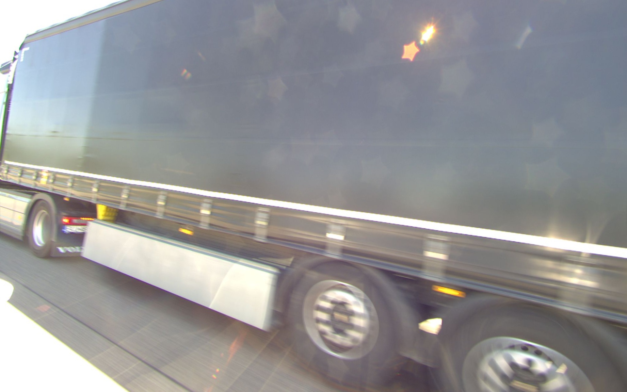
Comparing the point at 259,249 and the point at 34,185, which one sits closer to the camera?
the point at 259,249

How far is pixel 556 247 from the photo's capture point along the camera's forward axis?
1.80 metres

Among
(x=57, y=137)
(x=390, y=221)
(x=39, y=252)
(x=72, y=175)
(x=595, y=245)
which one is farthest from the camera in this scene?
(x=39, y=252)

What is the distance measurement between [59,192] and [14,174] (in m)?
1.99

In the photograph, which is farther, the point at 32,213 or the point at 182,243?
the point at 32,213

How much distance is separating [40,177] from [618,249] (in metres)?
7.31

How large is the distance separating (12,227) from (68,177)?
2.41 meters

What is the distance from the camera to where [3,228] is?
6368 millimetres

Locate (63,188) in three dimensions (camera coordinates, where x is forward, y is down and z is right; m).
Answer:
(5.13, -0.25, -4.00)

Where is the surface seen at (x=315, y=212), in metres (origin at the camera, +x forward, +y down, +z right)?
(2.73, 0.06, 0.01)

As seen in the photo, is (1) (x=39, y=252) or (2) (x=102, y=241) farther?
(1) (x=39, y=252)

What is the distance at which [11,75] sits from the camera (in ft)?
22.9

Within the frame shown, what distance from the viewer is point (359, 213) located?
98.2 inches

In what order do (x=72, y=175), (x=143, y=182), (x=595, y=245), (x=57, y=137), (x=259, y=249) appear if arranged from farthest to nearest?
1. (x=57, y=137)
2. (x=72, y=175)
3. (x=143, y=182)
4. (x=259, y=249)
5. (x=595, y=245)

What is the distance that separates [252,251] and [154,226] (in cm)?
202

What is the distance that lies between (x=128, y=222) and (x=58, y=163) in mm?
1582

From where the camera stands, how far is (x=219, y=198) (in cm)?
336

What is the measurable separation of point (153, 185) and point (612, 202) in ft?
13.9

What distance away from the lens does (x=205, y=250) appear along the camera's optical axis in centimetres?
397

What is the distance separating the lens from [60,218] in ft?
16.7

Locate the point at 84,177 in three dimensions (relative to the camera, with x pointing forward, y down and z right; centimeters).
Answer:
(489, -40, -350)

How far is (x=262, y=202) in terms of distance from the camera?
3.04m

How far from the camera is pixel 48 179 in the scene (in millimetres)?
5432
